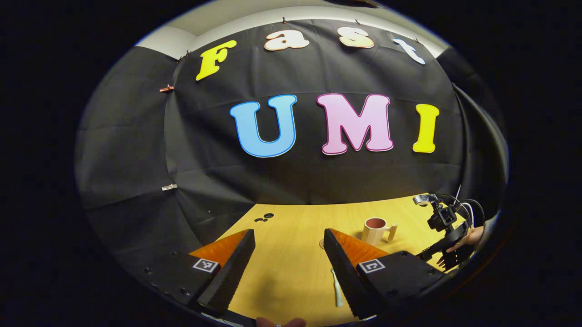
**Question:** Distance of the surface at (238, 98) from the lens in centimetres? No need to be exact. Return JSON.
**Answer:** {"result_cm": 62}

**Question:** how far away is the cup seen at (375, 230) from the black cloth wall seen at (295, 177)
Use centimetres. No need to be exact. Return JSON.
**Answer:** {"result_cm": 48}

**Question:** Quick one: the black cloth wall seen at (295, 177) nearer the lens than the surface at (368, 250)? Return JSON.
**Answer:** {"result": false}

**Question:** How far back is the surface at (227, 170) relative to the surface at (395, 240), as seen by the camera in centimetres? No need to be exact. Return JSON.
**Answer:** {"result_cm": 41}

**Question:** Range to the cup seen at (375, 230) in centimetres? No need to be exact. Return JSON.
**Answer:** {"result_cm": 35}

**Question:** How far is the surface at (212, 93) from me, looking through this camera in centimetres? No need to be exact. Return JSON.
**Answer:** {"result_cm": 63}

**Question:** How far is the surface at (399, 157) from where the picture was taken in centimetres? No need to be exact. Return JSON.
**Answer:** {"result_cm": 59}

**Question:** Find the depth of the surface at (354, 136). Use centimetres. No need to be exact. Return JSON.
**Answer:** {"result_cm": 61}

